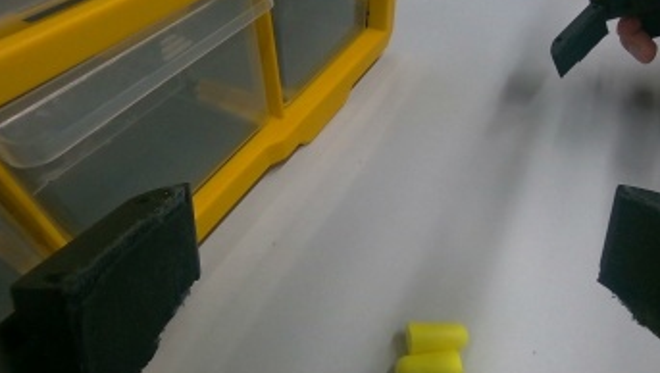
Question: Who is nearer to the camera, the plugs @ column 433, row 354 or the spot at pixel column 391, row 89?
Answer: the plugs @ column 433, row 354

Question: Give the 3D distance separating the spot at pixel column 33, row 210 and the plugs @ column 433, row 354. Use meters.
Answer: about 0.144 m

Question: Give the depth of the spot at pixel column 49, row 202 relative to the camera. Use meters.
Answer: about 0.136 m

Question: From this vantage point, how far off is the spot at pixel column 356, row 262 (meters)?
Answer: about 0.204 m

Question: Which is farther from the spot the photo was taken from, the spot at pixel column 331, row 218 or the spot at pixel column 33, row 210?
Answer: the spot at pixel column 331, row 218

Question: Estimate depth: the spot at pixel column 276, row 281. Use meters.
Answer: about 0.198 m

